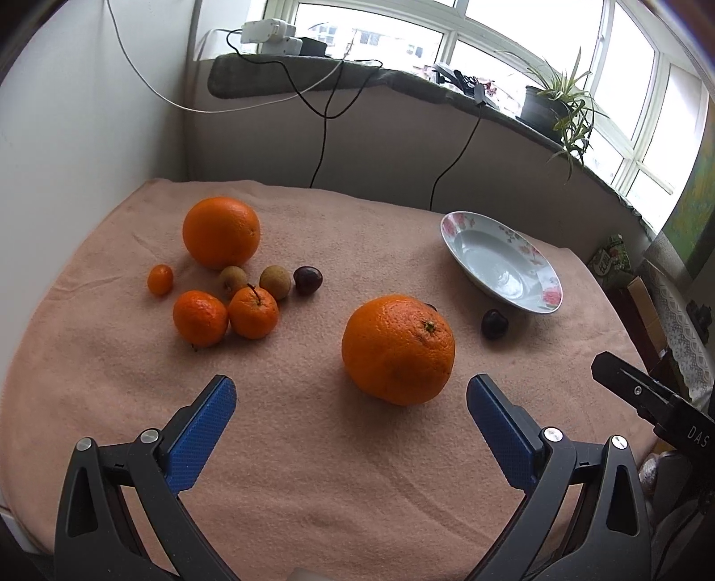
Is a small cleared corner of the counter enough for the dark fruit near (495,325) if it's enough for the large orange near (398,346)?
yes
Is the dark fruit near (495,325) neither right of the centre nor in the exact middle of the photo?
no
